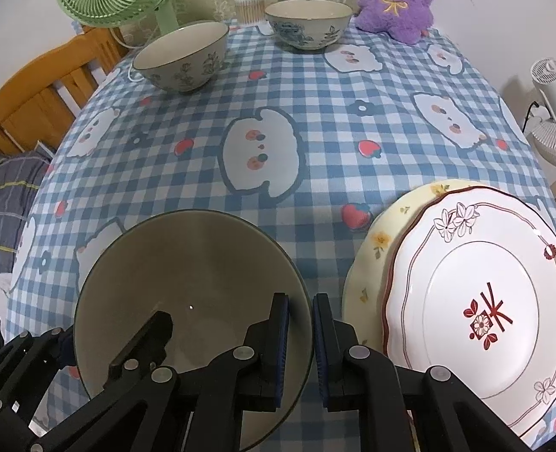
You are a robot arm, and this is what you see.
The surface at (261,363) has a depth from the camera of 7.4 centimeters.
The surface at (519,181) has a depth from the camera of 19.7 centimeters.
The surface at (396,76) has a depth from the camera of 28.2 centimeters.
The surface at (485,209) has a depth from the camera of 14.0 centimeters.
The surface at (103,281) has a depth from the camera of 12.1 centimeters.
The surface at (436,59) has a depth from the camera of 30.4 centimeters.
